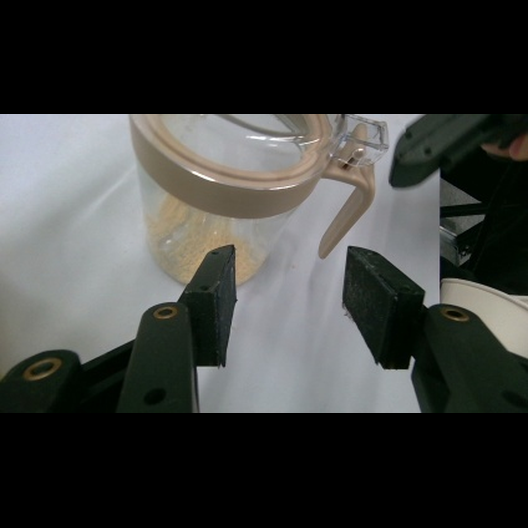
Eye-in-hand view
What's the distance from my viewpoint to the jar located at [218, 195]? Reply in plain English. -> The range from the camera to the jar located at [218, 195] is 88 millimetres.
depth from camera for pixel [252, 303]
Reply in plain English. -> The distance from the camera to pixel [252, 303] comes out to 170 millimetres.
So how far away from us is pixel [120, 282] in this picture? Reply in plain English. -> The camera depth at pixel [120, 282] is 152 millimetres.
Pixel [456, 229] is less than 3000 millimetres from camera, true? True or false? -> True
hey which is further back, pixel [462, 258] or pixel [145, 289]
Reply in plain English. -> Ranking pixel [462, 258] and pixel [145, 289] by depth, the farther comes out as pixel [462, 258].
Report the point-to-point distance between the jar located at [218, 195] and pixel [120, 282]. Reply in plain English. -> Between the jar located at [218, 195] and pixel [120, 282], the distance is 98 millimetres.
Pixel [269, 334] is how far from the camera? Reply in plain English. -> From the viewpoint of this photo, pixel [269, 334] is 164 millimetres away.
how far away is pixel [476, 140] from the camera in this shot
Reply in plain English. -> Pixel [476, 140] has a depth from the camera of 122 millimetres.
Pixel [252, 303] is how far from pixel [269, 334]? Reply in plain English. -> In the real scene, pixel [269, 334] and pixel [252, 303] are separated by 23 millimetres, point to point.
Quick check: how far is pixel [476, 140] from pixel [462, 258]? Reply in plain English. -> The direct distance between pixel [476, 140] and pixel [462, 258] works out to 1421 millimetres.
